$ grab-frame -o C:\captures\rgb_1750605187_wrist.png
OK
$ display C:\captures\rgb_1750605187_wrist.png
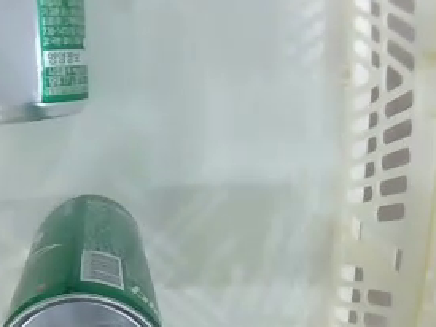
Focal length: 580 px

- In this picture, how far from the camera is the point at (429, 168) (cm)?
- Approx. 21 cm
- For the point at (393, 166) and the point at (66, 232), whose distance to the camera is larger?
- The point at (393, 166)
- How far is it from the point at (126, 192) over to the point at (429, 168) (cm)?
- Approx. 14 cm
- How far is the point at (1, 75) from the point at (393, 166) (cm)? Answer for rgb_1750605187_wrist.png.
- Approx. 16 cm
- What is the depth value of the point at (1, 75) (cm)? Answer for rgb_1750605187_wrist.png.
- Approx. 21 cm
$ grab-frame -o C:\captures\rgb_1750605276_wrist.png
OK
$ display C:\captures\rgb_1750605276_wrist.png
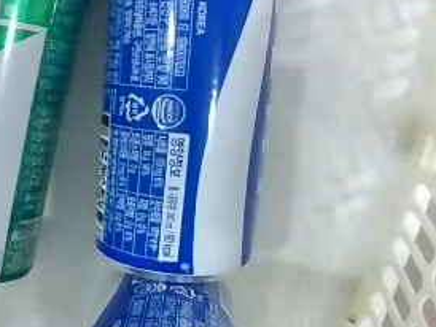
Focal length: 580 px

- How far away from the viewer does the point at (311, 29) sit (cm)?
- Approx. 21 cm
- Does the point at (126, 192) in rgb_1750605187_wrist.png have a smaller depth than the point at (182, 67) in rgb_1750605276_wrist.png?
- No
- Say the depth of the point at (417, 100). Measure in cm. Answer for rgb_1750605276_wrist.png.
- Approx. 23 cm
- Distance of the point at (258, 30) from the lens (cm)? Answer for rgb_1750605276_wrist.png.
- Approx. 16 cm
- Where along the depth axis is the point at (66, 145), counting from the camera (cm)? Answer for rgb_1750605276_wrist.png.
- Approx. 20 cm
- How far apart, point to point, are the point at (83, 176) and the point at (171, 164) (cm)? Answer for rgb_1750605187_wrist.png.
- Approx. 4 cm
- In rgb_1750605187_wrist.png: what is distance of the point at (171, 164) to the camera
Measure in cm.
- Approx. 28 cm
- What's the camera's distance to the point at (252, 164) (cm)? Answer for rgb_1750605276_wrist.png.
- Approx. 17 cm
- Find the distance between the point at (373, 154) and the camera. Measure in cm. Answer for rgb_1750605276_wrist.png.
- Approx. 23 cm
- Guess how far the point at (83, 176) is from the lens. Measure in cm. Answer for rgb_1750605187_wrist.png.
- Approx. 27 cm
